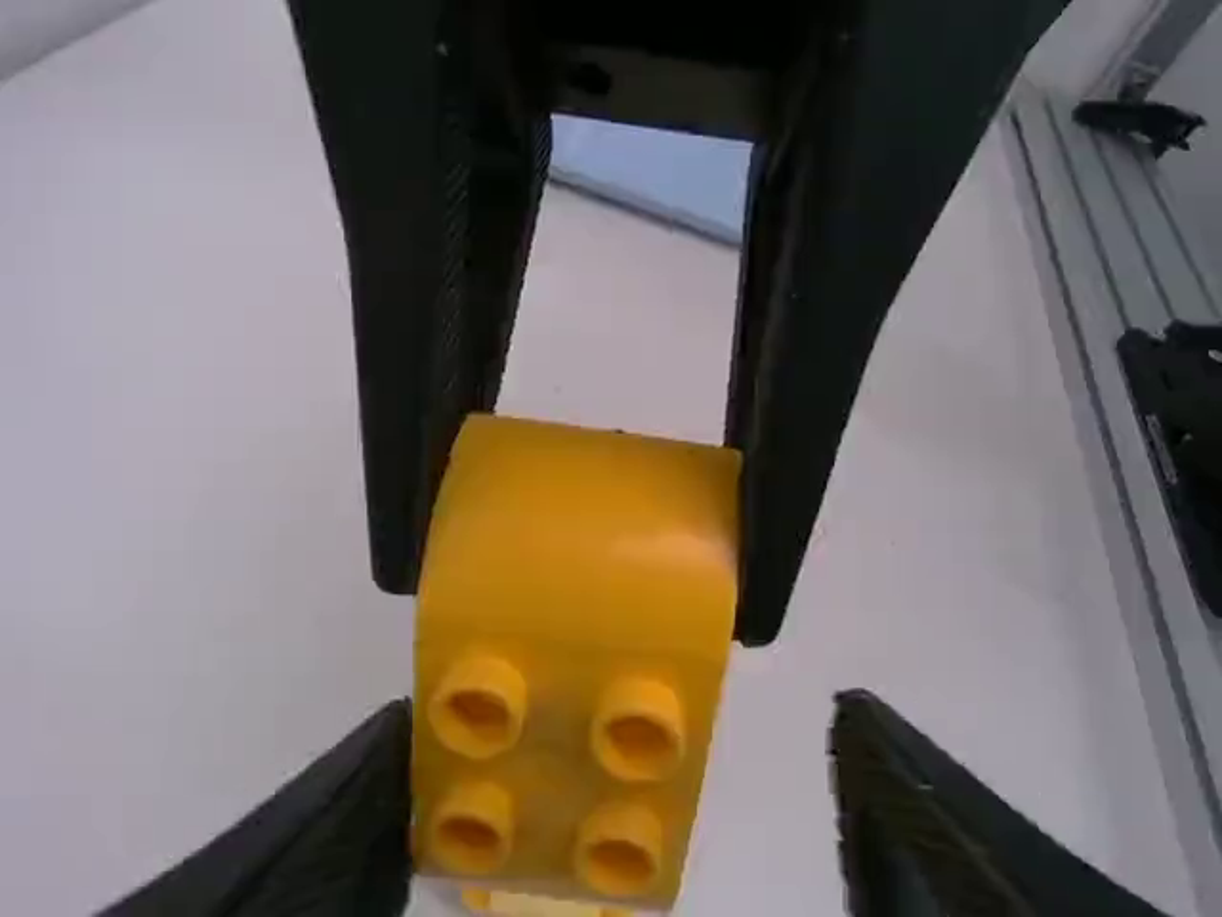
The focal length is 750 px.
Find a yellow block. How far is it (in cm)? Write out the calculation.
Pixel: (579, 583)
Endpoints: (418, 641), (720, 684)
Apparent size = √((720 − 418)² + (684 − 641)²) = 305 px
Physical size ≈ 3.1 cm
Depth = focal length × physical size ÷ apparent size = 750 × 3.1 ÷ 305 = 7.6 cm
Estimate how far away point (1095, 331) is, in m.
0.502
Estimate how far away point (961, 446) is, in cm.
42.9
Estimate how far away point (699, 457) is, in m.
0.083
